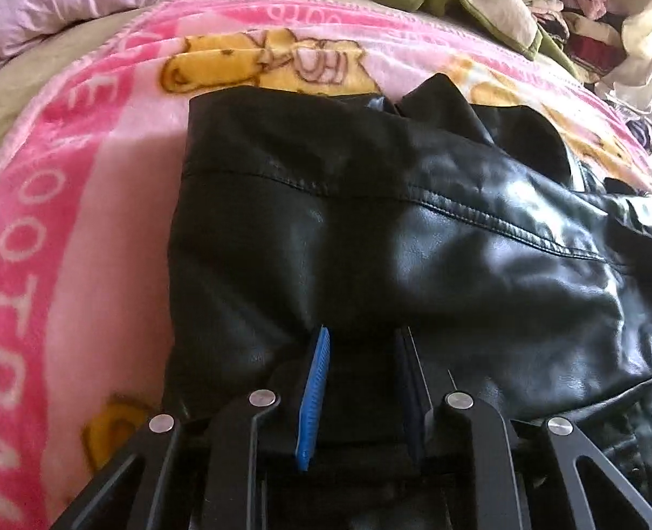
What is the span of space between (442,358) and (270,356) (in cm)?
5.8

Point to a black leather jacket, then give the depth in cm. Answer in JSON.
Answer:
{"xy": [414, 249], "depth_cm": 12.1}

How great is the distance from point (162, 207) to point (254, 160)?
6.1cm

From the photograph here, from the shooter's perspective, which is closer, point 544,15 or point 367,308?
point 367,308

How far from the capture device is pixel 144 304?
12.9 centimetres

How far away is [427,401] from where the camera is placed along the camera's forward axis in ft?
0.253

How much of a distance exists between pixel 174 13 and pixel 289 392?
0.482 meters

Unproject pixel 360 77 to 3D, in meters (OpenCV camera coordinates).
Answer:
(0.029, -0.175, 0.274)

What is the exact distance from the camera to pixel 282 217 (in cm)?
12.3

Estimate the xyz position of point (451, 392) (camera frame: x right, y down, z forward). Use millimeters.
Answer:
(32, 33, 77)

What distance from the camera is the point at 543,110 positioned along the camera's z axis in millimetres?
345

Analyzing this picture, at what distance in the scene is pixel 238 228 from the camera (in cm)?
11.8

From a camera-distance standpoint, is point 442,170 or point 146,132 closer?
point 442,170

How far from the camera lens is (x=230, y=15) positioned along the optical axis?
0.302 metres

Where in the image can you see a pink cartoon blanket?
(36,238)

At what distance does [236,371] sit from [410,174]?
4.09 inches

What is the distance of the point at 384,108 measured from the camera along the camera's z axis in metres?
0.203

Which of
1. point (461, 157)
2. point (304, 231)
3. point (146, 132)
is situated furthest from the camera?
point (146, 132)

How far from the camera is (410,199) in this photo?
130mm
